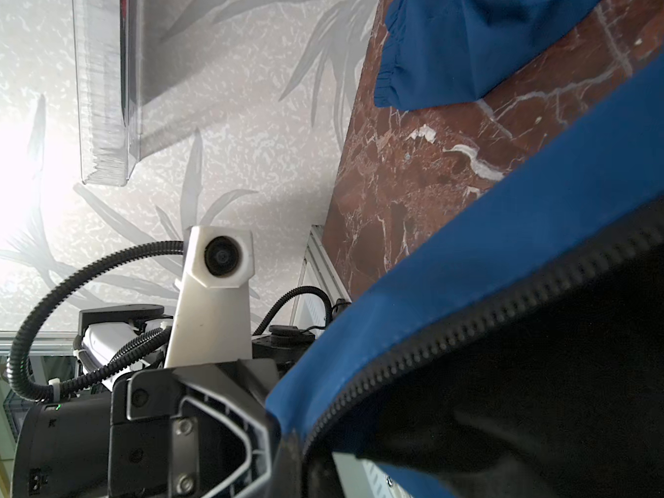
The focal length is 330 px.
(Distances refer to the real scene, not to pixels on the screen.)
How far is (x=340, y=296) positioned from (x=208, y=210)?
303 millimetres

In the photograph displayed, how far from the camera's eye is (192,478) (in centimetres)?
13.7

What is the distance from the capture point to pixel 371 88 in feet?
1.631

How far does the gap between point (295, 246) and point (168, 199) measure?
27.0 centimetres

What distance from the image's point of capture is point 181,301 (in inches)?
6.92

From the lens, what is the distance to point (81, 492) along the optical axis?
0.565 feet

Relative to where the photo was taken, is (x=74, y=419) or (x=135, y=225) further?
(x=135, y=225)

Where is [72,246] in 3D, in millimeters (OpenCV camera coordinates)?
(-490, -5, 580)

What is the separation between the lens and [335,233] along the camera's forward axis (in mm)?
585

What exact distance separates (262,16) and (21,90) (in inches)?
14.84

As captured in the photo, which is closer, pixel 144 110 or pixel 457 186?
pixel 457 186

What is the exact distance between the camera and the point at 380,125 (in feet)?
1.518

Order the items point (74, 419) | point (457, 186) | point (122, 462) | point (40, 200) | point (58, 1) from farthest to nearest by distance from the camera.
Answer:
point (40, 200) > point (58, 1) > point (457, 186) > point (74, 419) > point (122, 462)

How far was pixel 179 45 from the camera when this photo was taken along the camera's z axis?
0.500 meters

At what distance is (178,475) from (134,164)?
0.542m

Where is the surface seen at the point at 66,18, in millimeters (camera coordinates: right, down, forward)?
(-378, -306, 444)

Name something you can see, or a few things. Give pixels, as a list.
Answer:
- zipper teeth (505,312)

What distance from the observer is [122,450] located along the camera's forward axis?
13.9cm
